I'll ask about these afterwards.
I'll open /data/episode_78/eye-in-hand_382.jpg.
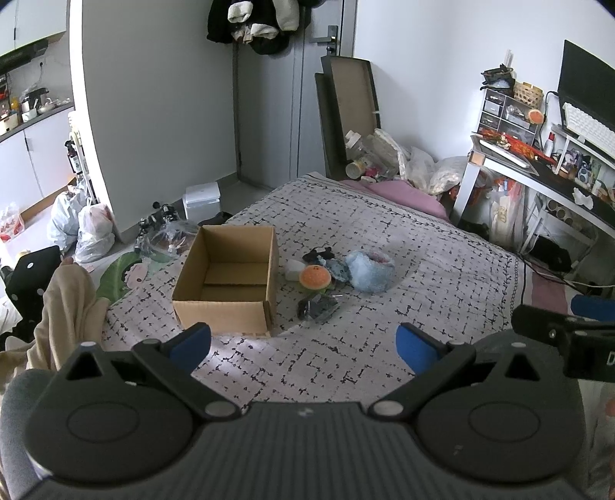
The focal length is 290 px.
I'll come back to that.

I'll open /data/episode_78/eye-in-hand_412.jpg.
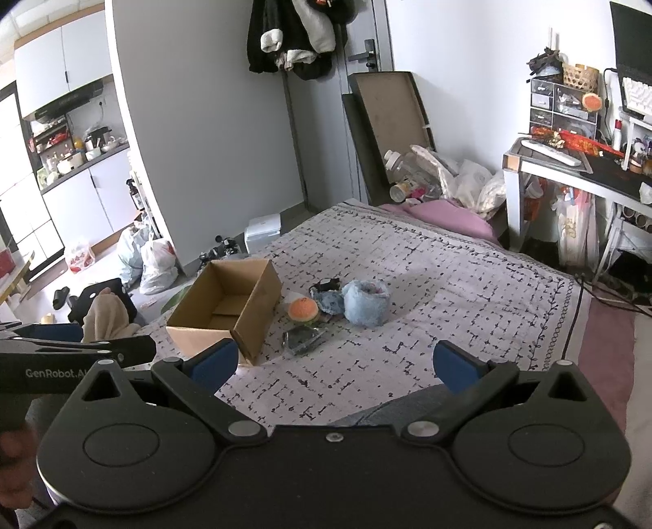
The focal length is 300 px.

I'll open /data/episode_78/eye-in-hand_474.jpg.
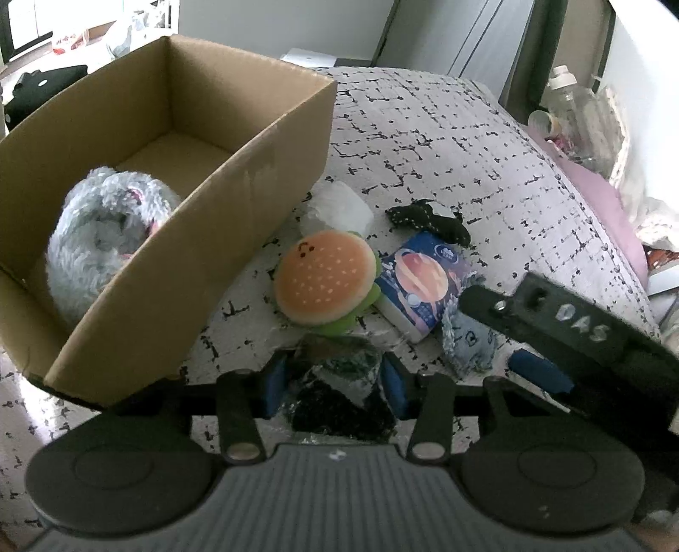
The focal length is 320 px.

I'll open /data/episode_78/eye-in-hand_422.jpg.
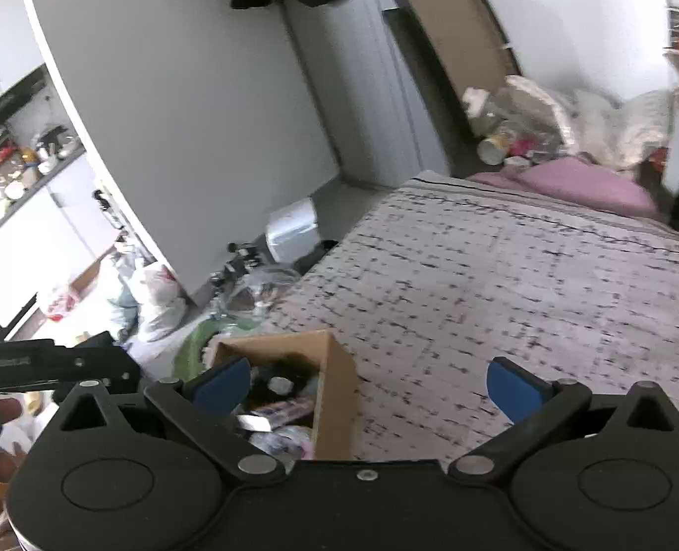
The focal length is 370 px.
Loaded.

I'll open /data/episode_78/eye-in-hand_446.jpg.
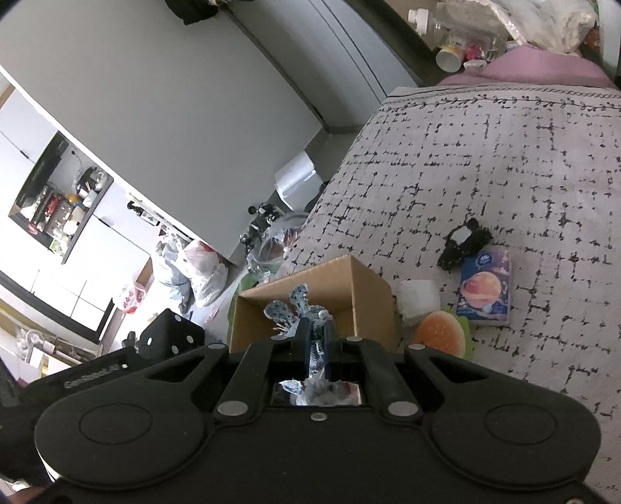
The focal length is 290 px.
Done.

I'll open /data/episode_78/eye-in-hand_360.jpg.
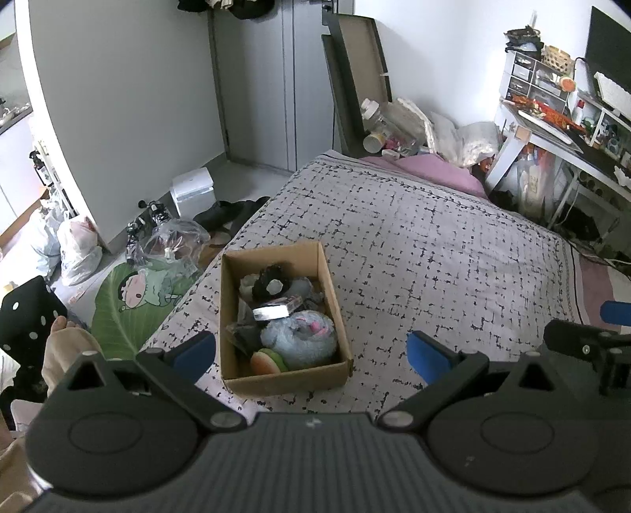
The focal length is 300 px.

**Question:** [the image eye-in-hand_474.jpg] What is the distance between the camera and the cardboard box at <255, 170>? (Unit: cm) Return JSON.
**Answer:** {"value_cm": 12.6}

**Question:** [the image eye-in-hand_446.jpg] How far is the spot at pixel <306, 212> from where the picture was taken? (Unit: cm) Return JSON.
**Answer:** {"value_cm": 120.8}

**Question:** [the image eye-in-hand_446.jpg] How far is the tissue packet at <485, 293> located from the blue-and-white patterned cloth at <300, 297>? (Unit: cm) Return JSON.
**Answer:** {"value_cm": 18.2}

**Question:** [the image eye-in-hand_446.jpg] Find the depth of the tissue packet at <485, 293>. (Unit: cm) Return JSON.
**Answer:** {"value_cm": 23.2}

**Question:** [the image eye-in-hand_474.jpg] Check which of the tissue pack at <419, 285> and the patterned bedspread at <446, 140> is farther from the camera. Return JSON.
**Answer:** {"value": "patterned bedspread"}

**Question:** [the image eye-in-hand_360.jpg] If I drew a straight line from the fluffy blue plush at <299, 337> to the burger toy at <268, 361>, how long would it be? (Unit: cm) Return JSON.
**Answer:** {"value_cm": 5.2}

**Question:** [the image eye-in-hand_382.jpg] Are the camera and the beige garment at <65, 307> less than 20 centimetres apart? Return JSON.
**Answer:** {"value": false}

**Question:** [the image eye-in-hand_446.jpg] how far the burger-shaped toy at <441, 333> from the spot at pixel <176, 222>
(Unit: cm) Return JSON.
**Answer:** {"value_cm": 121.9}

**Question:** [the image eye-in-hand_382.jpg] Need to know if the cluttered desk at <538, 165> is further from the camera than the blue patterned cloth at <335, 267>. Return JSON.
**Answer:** {"value": true}

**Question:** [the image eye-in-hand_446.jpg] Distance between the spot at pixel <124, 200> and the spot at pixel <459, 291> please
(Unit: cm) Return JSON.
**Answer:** {"value_cm": 234.3}

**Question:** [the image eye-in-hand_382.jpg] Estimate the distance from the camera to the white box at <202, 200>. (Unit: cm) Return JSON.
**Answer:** {"value_cm": 143.6}

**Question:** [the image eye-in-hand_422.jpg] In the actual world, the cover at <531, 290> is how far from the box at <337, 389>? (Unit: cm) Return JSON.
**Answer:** {"value_cm": 27.4}

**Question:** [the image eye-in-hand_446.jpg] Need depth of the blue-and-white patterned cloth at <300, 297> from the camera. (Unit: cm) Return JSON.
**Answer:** {"value_cm": 14.8}

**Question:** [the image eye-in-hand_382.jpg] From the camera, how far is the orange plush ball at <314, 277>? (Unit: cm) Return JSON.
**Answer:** {"value_cm": 51.7}

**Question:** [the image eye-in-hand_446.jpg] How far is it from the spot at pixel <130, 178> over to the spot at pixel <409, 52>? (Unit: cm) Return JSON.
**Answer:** {"value_cm": 108.5}

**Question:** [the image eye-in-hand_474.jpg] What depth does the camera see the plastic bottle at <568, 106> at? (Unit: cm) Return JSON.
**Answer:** {"value_cm": 43.0}

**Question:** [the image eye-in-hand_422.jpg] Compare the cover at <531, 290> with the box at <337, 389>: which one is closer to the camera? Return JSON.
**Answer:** {"value": "box"}

